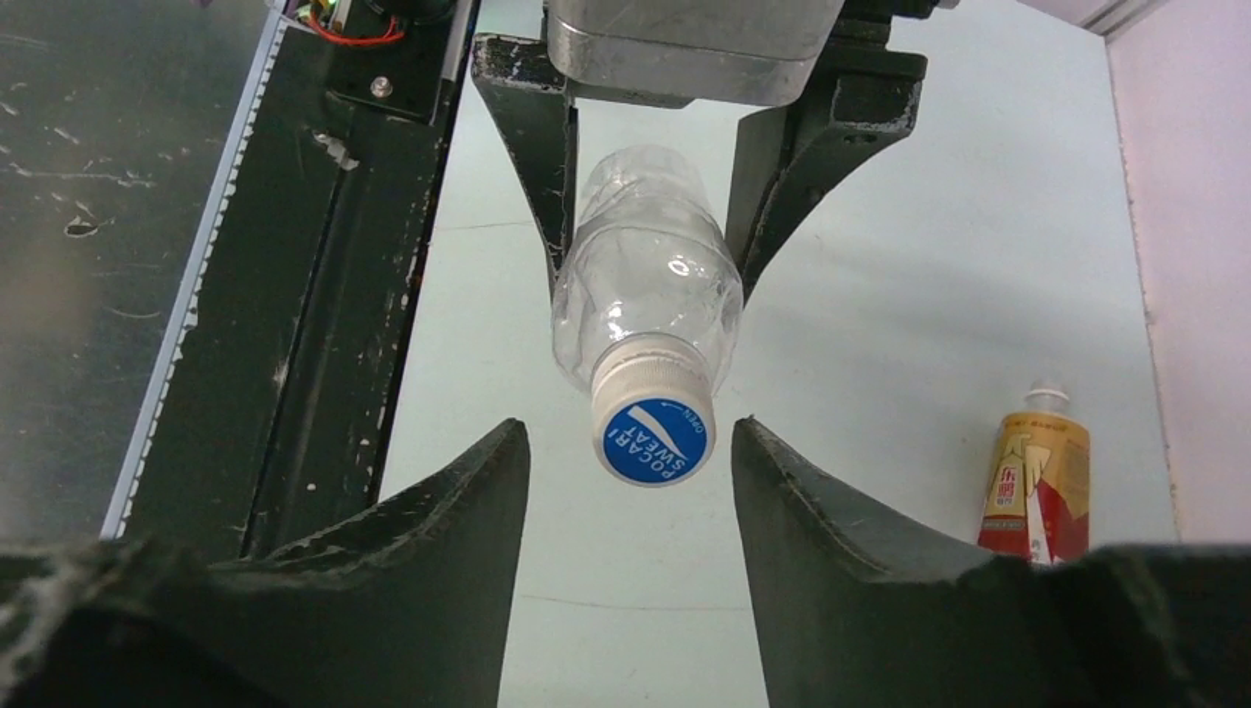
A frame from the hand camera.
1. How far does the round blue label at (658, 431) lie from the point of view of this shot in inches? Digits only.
5.8
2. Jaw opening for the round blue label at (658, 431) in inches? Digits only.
0.9
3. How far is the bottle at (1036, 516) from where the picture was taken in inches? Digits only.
18.3
